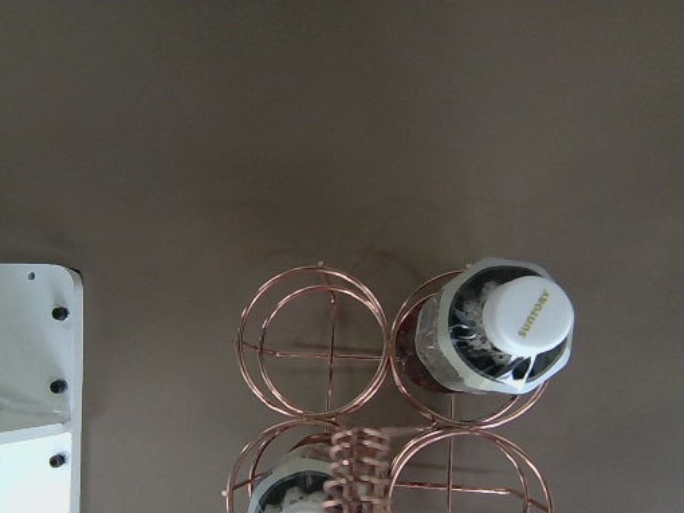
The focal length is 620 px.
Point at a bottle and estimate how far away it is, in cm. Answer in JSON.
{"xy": [494, 331], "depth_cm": 26.8}
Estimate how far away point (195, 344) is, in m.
0.492
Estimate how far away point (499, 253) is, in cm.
44.3
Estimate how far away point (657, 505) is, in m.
0.428
